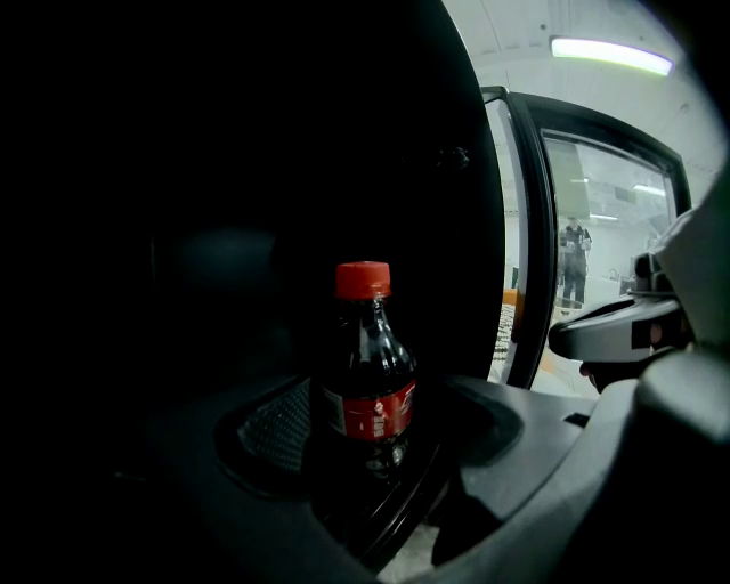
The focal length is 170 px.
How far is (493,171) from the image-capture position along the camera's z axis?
142 mm

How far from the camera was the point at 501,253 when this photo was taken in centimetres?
16.2

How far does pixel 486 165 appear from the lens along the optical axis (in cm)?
14.3

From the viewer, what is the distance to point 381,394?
0.070 meters

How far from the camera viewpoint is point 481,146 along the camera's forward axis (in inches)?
5.44
